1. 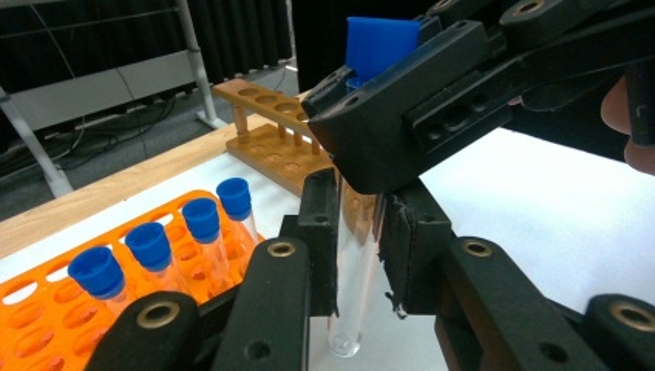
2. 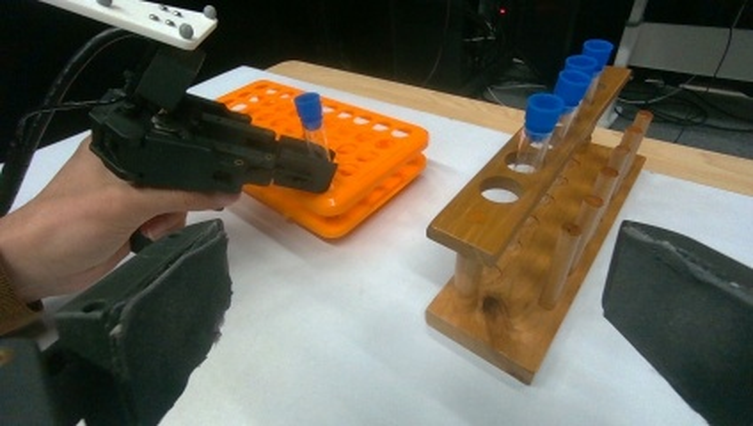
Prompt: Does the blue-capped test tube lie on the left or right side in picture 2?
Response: right

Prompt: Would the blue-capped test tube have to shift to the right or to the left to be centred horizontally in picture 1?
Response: right

